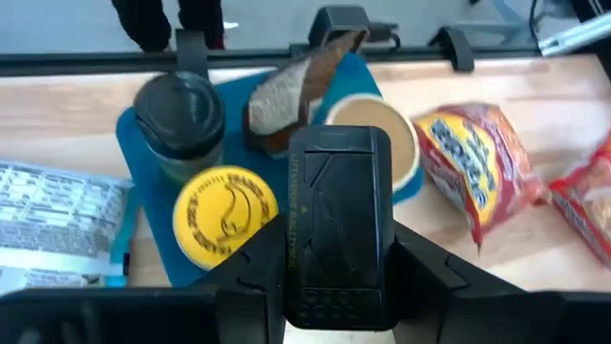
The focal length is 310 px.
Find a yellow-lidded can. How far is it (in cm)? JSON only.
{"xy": [226, 215], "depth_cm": 14.2}
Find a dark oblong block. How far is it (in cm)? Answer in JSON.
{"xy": [338, 220], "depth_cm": 8.3}
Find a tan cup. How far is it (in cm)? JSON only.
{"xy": [403, 151], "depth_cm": 17.6}
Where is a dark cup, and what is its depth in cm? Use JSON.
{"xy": [179, 115], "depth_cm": 15.3}
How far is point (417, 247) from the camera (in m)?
0.077
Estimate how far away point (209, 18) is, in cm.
101.7
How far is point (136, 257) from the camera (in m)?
0.224
